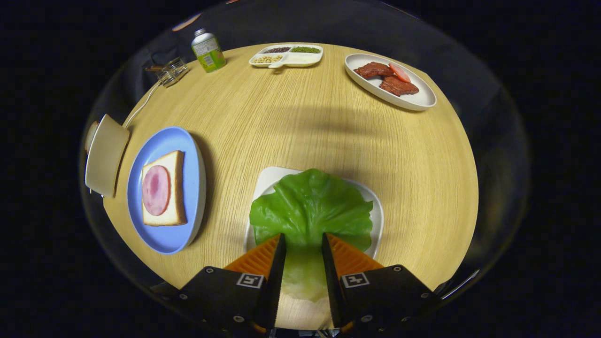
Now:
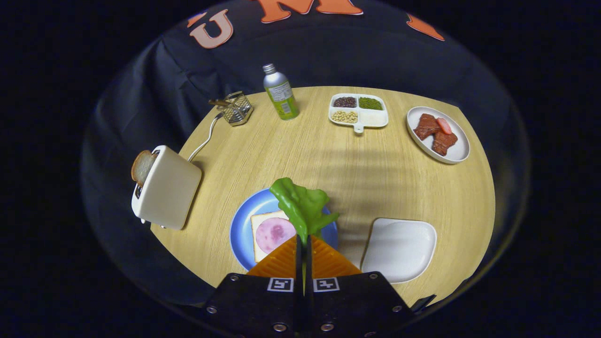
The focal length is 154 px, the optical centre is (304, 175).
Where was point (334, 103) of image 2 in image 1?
[264, 52]
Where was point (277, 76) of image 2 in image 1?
[204, 36]
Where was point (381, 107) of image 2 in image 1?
[317, 52]
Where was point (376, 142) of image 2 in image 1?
[297, 79]
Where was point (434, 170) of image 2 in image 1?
[380, 111]
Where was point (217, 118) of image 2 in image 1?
[159, 84]
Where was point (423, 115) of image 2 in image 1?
[372, 63]
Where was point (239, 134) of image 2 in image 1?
[167, 92]
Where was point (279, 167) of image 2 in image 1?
[182, 113]
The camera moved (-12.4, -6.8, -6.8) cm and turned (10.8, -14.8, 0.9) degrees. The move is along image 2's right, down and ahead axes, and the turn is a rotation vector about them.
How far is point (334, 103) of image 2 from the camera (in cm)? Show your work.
Match in image 1: (264, 52)
Lens distortion: too large to triangulate
Depth ≈ 41.9 cm
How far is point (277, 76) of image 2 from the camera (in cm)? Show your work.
Match in image 1: (204, 36)
Lens distortion: too large to triangulate
Depth ≈ 30.3 cm
